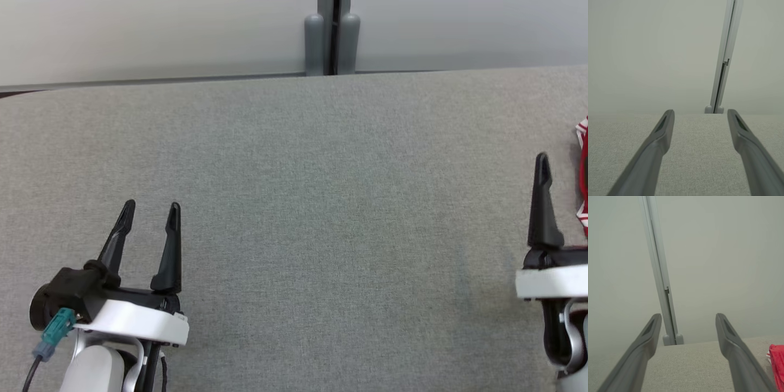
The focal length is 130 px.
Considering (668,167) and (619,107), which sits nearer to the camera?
(668,167)

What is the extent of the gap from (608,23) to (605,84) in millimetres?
258

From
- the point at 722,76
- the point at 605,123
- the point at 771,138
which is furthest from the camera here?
the point at 722,76

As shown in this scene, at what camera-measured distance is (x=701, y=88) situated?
689 mm

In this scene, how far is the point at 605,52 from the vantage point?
0.600m

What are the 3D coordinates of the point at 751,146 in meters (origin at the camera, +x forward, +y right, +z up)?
(0.066, 0.035, -0.026)

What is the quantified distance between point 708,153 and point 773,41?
0.657 metres

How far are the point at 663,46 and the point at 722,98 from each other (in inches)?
15.56

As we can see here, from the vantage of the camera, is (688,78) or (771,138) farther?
(688,78)

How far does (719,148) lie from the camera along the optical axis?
260mm

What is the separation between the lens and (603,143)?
0.899 ft

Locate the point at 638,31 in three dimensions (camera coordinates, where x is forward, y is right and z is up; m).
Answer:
(0.576, -0.189, 0.271)

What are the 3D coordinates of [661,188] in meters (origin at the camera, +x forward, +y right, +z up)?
(0.188, -0.035, -0.129)

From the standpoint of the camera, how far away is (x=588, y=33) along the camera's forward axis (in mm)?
569

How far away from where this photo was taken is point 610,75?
2.099 feet

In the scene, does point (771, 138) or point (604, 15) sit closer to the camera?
point (771, 138)

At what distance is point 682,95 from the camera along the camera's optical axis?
700mm

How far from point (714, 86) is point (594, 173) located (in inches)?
23.20

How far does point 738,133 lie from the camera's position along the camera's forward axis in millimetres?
76

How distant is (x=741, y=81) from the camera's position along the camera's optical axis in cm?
68.5

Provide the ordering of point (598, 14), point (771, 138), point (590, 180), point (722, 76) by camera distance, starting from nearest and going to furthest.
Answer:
point (590, 180), point (771, 138), point (598, 14), point (722, 76)

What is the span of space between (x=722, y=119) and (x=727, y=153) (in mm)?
146

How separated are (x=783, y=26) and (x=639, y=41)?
26.36 inches
